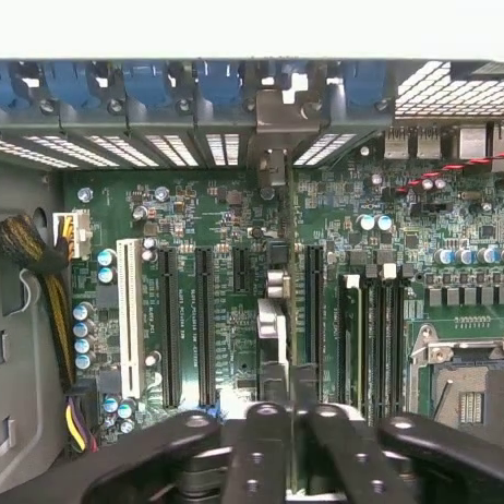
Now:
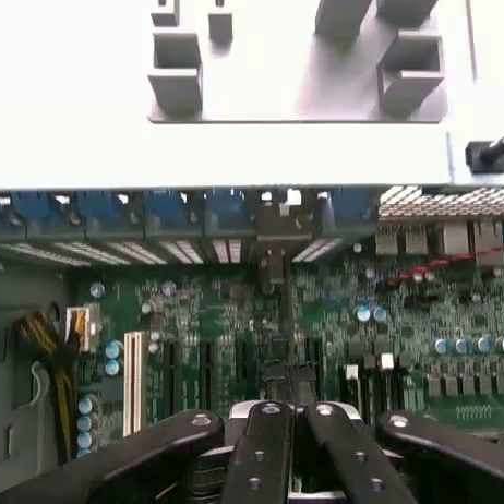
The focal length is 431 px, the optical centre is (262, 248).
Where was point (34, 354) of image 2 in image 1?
[19, 259]
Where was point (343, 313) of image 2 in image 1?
[345, 221]
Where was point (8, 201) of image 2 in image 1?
out of view
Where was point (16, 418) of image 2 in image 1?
[9, 323]
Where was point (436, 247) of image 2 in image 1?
[450, 151]
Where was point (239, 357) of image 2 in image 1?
[237, 265]
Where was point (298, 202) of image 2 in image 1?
[304, 87]
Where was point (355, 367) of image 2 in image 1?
[356, 276]
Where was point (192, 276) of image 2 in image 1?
[186, 181]
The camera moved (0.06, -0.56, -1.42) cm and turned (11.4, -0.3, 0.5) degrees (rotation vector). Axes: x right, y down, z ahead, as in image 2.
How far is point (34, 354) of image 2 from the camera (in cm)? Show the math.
Same point in image 1: (19, 259)
Lens distortion: small
With the camera's turn undone = (19, 259) rotated by (-11.4, 0.3, -0.5) degrees = (16, 348)
Shift in x = 16 - 34 = -18 px
Pixels from centre = 16 - 262 = -246 px
Depth = (focal length * move right - pixels from centre * move ahead) / shift = (431 * 0.06 - (-246) * (-1.42)) / (-18) = (25.86 - 349.32) / (-18) = -323.46 / (-18) = 18.0 cm
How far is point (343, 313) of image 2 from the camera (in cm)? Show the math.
Same point in image 1: (345, 221)
Lens distortion: small
With the camera's turn undone = (345, 221) rotated by (-11.4, 0.3, -0.5) degrees = (348, 306)
Shift in y = 306 - 313 = -7 px, too small to triangulate
Depth ~ 25.7 cm
